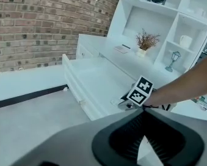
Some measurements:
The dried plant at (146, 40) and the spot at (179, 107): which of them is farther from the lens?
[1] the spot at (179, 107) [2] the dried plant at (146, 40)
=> 1
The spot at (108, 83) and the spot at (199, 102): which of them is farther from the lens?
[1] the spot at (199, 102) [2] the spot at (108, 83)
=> 1
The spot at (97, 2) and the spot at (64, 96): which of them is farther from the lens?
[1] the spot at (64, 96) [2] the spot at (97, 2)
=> 1
